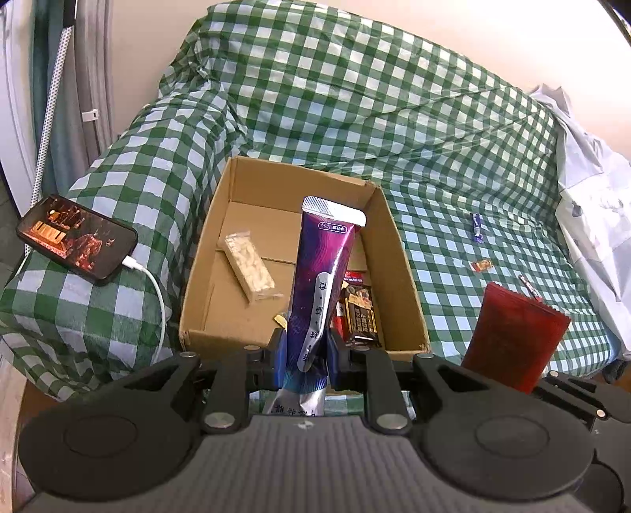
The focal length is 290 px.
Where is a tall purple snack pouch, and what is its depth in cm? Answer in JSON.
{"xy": [322, 276], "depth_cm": 15.4}
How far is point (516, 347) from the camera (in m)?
0.127
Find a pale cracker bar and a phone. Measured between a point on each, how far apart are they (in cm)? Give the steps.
Pale cracker bar: at (249, 266), depth: about 42.2 cm
Phone: at (77, 238), depth: about 23.9 cm
Gap across the image: about 16.1 cm
Depth gap = 42.2 - 23.9 = 18.3 cm
Distance = sqrt(gap across the image^2 + depth gap^2) = sqrt(16.1^2 + 18.3^2) = 24.4 cm
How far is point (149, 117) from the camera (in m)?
0.449
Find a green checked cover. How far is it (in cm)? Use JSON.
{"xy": [394, 118], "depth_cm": 69.3}
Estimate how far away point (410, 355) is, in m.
0.299
